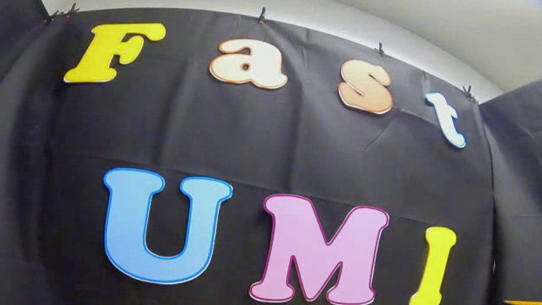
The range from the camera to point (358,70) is 94 cm.
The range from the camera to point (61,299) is 50 cm.
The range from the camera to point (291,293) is 60 cm.
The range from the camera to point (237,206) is 68 cm.
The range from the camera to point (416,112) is 90 cm.
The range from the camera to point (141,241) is 60 cm.
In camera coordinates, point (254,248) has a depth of 64 cm.
